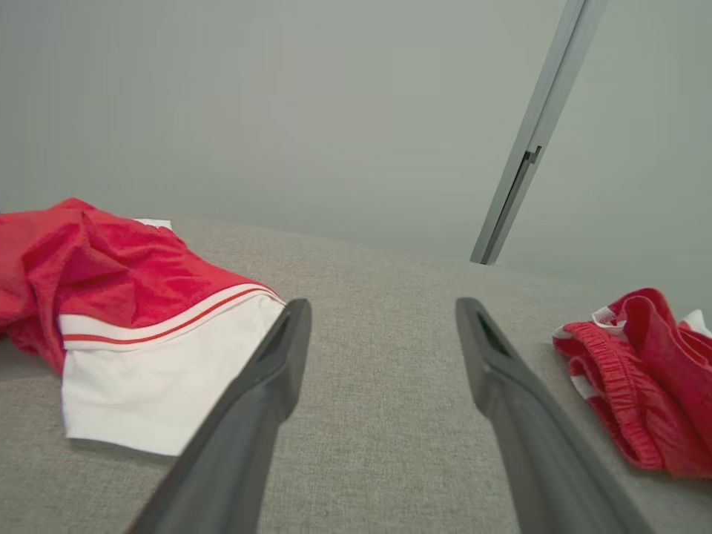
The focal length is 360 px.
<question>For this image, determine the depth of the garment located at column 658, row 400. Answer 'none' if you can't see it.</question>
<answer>0.202 meters</answer>
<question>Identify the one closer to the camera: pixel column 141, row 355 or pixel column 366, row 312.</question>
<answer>pixel column 141, row 355</answer>
